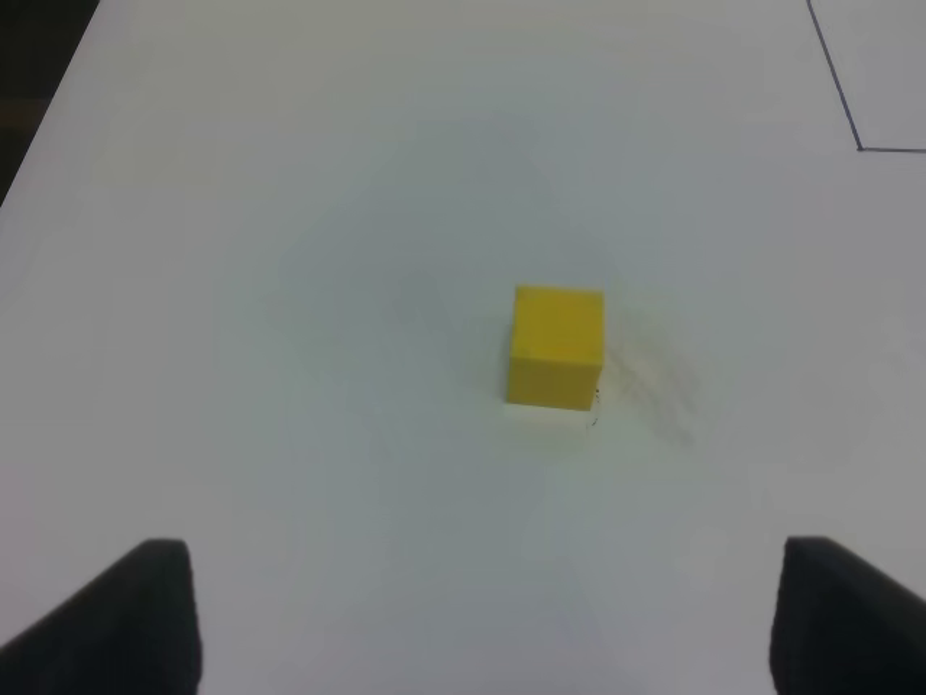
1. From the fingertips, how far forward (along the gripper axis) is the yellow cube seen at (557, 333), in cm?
24.9 centimetres
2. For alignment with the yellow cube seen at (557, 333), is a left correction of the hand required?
No
